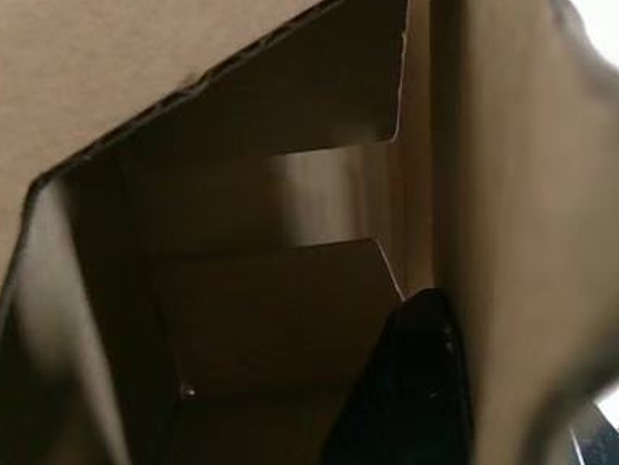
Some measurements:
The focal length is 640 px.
**What's the distance from my viewpoint to point (364, 407) (mm)? Reply in plain English.**
Around 67 mm.

**From the camera, how far is point (44, 456) (mm)? Reply in plain English.**
It's about 95 mm away.

**What's the range from the camera to point (417, 333) (mm)? Reply in plain English.**
About 74 mm from the camera.

**Guess how far point (404, 423) is from the lens. Report lengths in mm. Reply in plain English.**
It's 63 mm away.

